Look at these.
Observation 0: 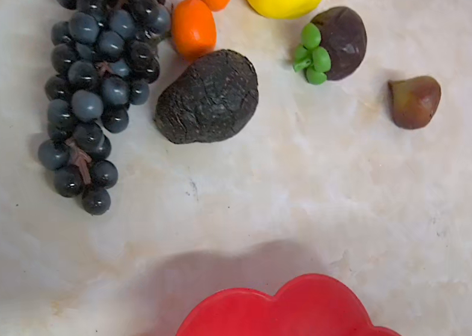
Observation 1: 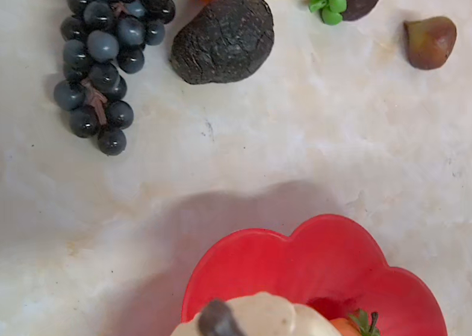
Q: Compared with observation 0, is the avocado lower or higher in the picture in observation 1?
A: higher
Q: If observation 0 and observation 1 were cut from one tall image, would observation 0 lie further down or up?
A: up
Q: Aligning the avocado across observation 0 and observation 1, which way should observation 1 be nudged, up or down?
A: down
